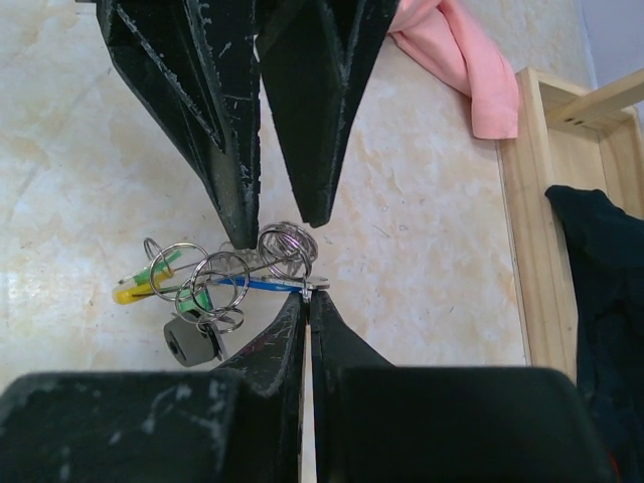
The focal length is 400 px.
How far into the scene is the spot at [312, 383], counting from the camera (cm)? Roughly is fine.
9 cm.
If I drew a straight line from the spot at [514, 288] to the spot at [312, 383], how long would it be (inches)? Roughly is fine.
15 in.
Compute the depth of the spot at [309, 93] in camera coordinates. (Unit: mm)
130 mm.
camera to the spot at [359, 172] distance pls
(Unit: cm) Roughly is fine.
35 cm.
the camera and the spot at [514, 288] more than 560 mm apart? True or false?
False.
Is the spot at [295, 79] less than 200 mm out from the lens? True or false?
True.
